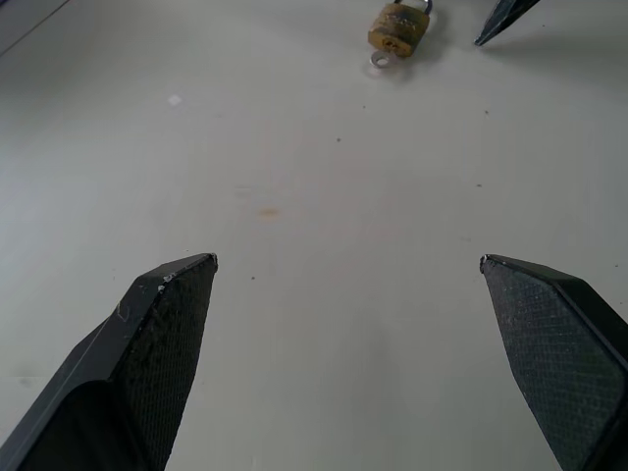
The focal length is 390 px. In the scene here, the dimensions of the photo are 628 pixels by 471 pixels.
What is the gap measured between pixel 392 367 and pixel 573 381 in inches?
2.36

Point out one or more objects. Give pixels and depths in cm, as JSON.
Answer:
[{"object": "padlock", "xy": [397, 27], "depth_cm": 18.9}]

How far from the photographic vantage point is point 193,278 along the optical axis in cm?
8.5

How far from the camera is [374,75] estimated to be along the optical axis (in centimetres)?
19.0

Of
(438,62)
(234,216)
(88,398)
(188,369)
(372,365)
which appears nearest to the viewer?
(88,398)

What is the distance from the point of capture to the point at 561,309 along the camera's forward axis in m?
0.070

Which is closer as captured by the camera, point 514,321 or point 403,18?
point 514,321

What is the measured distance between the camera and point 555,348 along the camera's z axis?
0.234 feet

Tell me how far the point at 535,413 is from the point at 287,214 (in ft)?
0.354

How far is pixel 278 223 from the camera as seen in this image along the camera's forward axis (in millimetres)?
156

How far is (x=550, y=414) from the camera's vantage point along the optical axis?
0.072m

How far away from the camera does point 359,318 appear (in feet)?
0.438

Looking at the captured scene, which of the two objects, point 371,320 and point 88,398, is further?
point 371,320

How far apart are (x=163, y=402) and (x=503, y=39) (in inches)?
8.79

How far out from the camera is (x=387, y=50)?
0.197 metres

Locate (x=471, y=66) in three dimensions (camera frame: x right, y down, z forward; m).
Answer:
(0.079, -0.086, 0.191)

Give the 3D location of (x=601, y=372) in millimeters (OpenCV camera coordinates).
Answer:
(46, 21, 60)

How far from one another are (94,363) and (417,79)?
0.599ft
